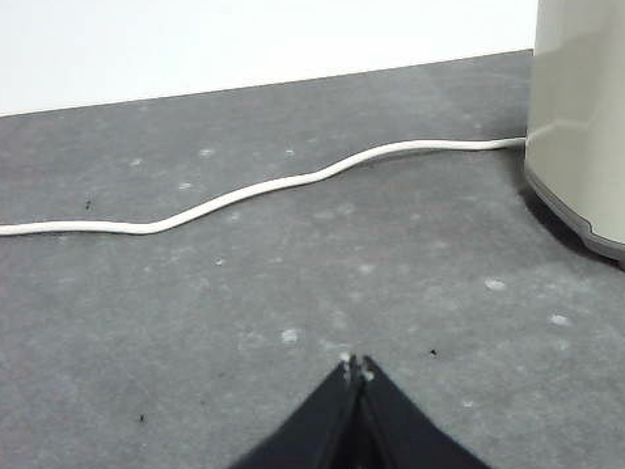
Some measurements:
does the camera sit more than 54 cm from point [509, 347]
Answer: No.
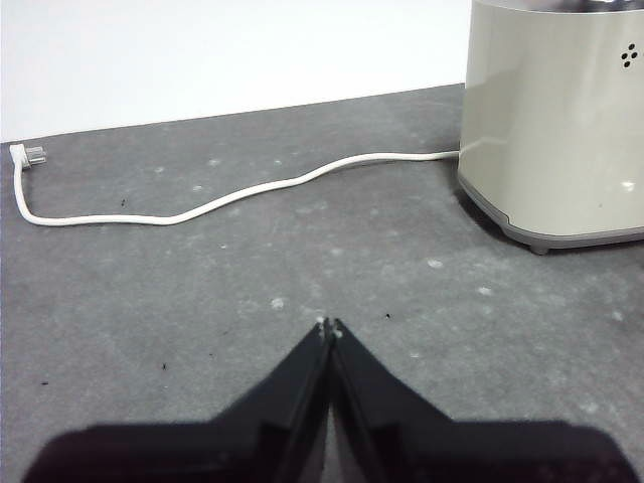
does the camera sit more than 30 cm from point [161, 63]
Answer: Yes.
